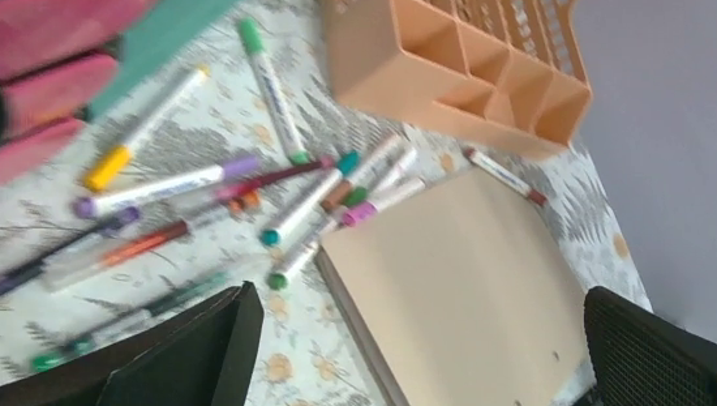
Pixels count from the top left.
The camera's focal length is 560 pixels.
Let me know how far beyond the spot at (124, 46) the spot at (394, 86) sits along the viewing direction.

roughly 113 mm

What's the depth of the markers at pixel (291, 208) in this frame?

roughly 430 mm

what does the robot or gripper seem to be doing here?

it looks like it's tidying up the pens scattered on the table, probably into the organizer.

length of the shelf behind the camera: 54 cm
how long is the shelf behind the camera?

the shelf behind the camera is 54 cm long.

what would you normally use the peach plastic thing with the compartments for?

it's normally used for keeping pens and other small desk items tidy.

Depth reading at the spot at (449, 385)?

roughly 443 mm

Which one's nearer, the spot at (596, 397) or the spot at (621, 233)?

the spot at (596, 397)

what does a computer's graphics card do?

it handles drawing the images and video that show up on the screen.

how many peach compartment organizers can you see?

just one

